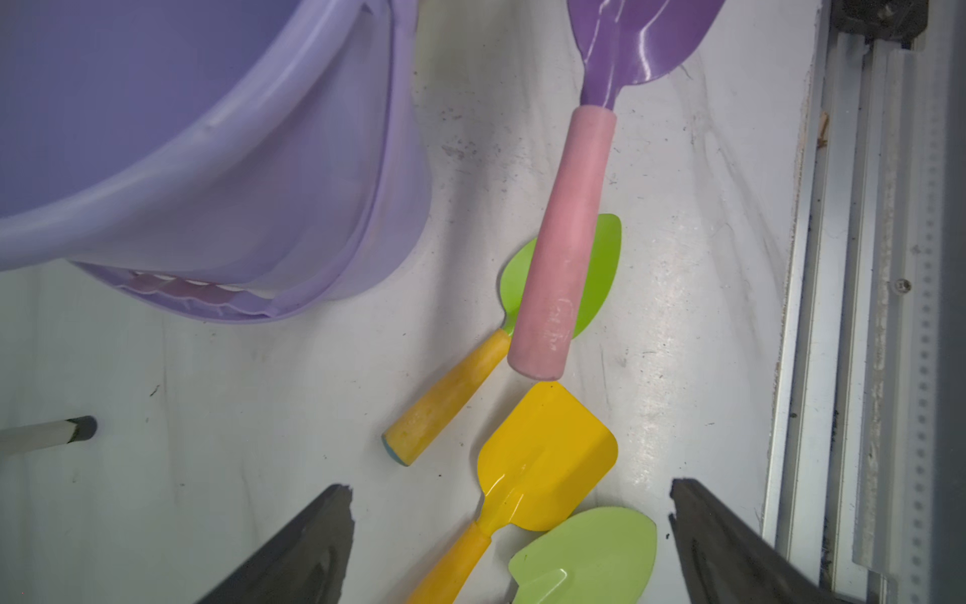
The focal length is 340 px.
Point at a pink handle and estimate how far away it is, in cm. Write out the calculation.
Location: (565, 240)
Edges: (538, 235), (591, 249)
Size in pixels = √((591 - 538)² + (249 - 235)²) = 55 px
Real size ≈ 2.2 cm
Depth = focal length · real size / size in pixels = 340 · 2.2 / 55 = 13.6 cm
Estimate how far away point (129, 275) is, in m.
0.17
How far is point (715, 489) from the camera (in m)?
0.23
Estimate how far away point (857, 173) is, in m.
0.27
